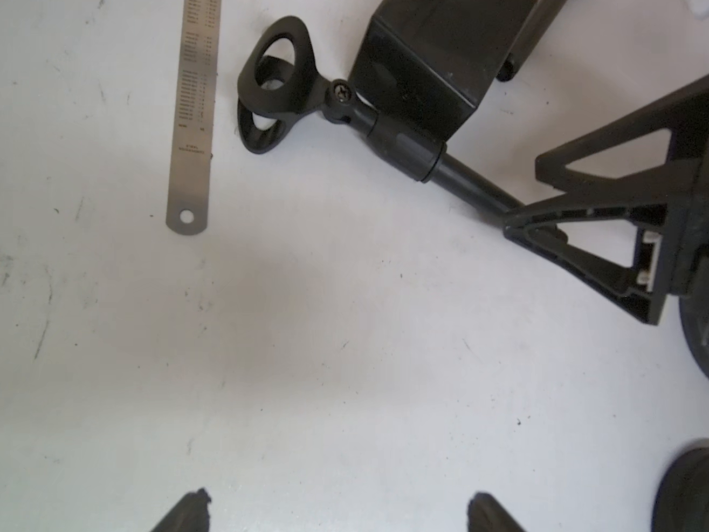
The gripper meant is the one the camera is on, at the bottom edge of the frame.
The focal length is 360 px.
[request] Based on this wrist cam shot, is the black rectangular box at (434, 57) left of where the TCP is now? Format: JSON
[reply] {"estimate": false}
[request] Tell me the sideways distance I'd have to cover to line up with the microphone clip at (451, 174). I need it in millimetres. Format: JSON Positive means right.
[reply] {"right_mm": 65}
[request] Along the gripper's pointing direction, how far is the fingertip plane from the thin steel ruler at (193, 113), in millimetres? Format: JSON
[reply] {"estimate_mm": 152}
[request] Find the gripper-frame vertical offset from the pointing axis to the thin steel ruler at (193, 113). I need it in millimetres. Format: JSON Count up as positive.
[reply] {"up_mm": 88}
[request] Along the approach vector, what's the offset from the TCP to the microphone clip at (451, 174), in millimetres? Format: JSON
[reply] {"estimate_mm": 159}
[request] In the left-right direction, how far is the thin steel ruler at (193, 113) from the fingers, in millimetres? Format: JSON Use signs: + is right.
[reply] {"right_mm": -78}
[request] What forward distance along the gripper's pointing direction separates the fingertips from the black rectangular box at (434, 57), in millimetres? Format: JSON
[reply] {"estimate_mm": 157}
